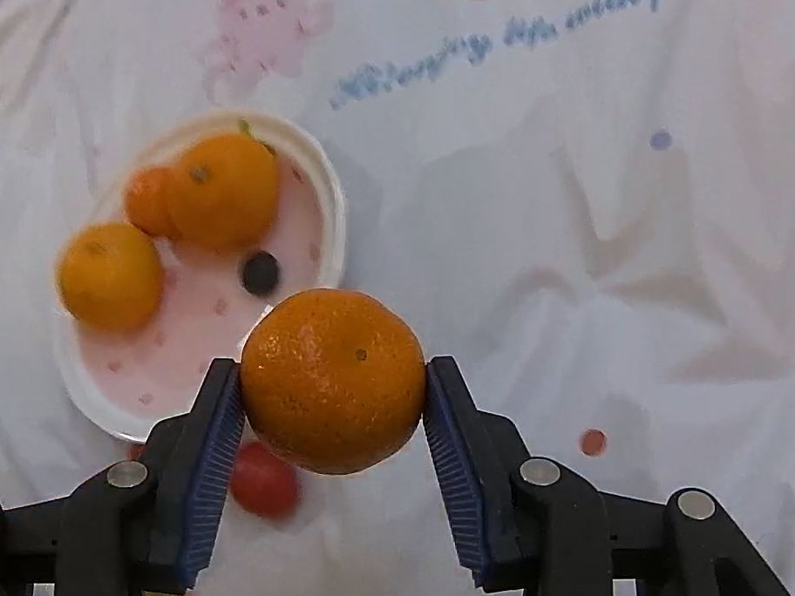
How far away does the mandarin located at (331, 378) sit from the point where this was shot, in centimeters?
10.5 cm

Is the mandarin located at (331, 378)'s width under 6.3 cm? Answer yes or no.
yes

